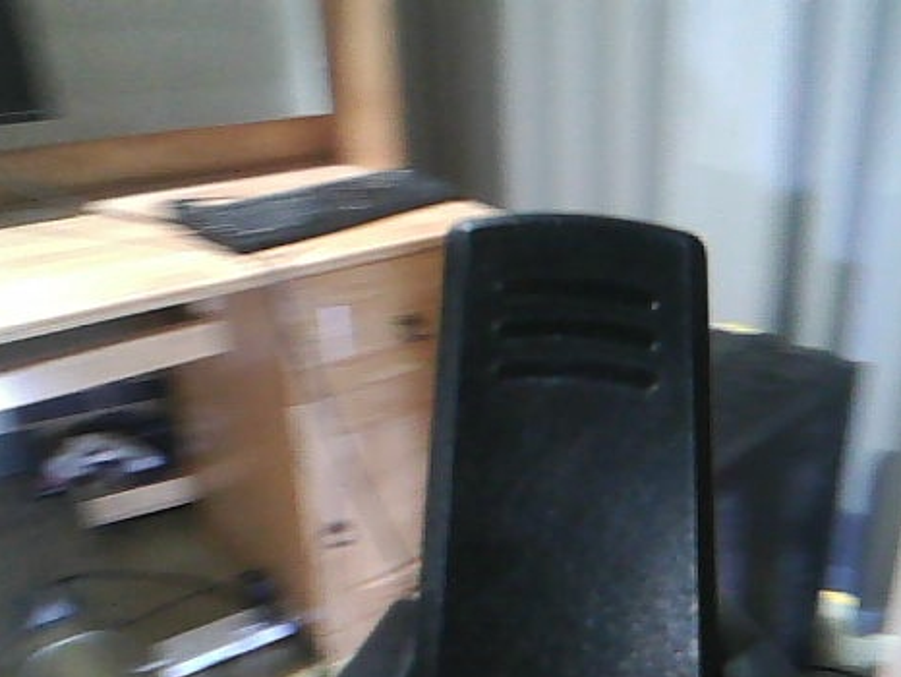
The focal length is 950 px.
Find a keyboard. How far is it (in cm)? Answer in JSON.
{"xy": [267, 221], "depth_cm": 136.8}
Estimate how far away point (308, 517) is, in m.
1.507
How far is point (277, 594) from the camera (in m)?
1.725
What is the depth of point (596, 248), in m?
0.110
